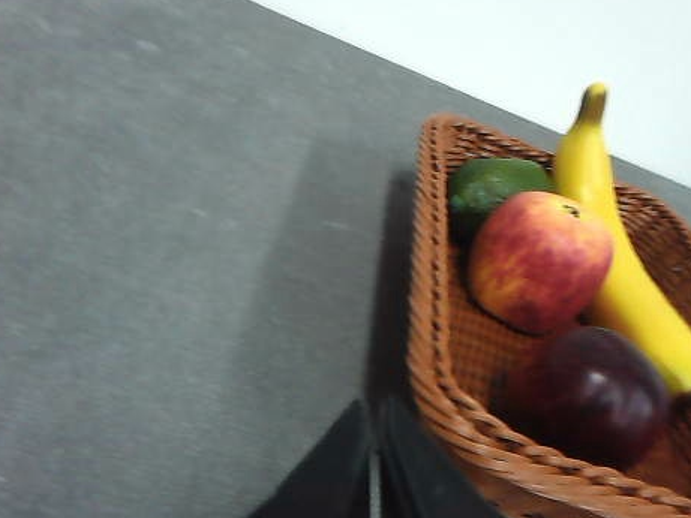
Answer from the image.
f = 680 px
For this image, is the point at (56, 101) less than 80 centimeters away from the camera? Write 1 for yes and 0 for no.

1

Which is closest to the camera between the point at (346, 42) and the point at (78, 178)?

The nearer one is the point at (78, 178).

For this photo, is the point at (9, 196) or the point at (463, 226) closer to the camera?

The closer one is the point at (9, 196).

Can you tell how far the point at (627, 253) is from the camera (centimetres)? Roughly is fine.

That's 39 centimeters.

Could you estimate how far the point at (168, 133) is from the camera (centimetres)? Roughly is fine.

Around 41 centimeters.

Next, the distance between the point at (78, 178) and the point at (463, 226). (Unit: centimetres) Roughly is fine.

Somewhere around 21 centimeters.

